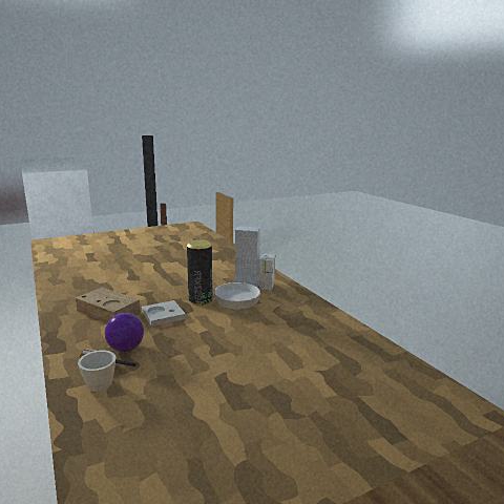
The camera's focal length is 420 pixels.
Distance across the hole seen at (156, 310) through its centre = 3.5 cm
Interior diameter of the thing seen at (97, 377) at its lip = 4.7 cm
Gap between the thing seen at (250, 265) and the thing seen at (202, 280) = 7.4 cm
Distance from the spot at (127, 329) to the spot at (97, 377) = 10.8 cm
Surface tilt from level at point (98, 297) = 0°
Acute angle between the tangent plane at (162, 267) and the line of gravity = 90°
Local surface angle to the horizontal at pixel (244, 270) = 90°
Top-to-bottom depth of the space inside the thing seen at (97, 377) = 3.8 cm
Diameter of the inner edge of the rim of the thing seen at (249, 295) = 9.8 cm
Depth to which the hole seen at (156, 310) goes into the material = 0.7 cm
